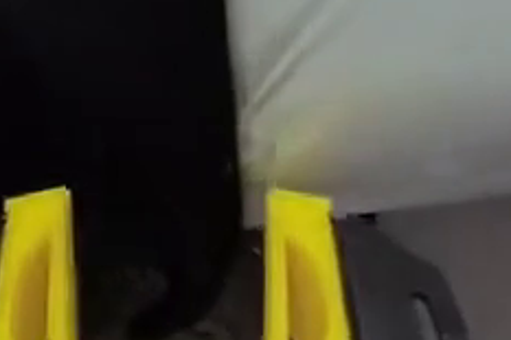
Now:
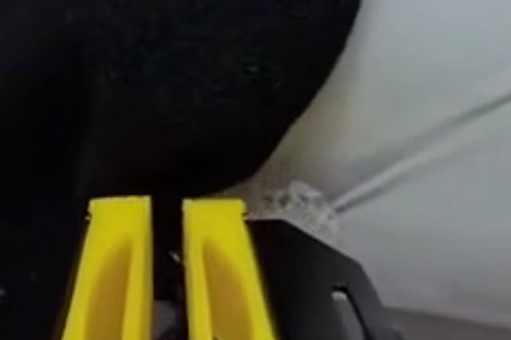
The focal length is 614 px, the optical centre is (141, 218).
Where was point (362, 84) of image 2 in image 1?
out of view
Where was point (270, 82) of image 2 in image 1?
[154, 1]
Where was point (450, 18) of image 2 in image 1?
out of view
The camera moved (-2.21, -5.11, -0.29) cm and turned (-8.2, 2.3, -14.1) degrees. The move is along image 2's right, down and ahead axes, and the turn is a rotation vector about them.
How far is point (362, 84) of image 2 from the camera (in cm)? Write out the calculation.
Same point in image 1: out of view, so can't triangulate
Depth by eye ≈ 17.4 cm
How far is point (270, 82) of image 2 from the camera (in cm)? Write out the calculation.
Same point in image 1: (154, 1)
Lens distortion: too large to triangulate
Depth by eye ≈ 17.9 cm
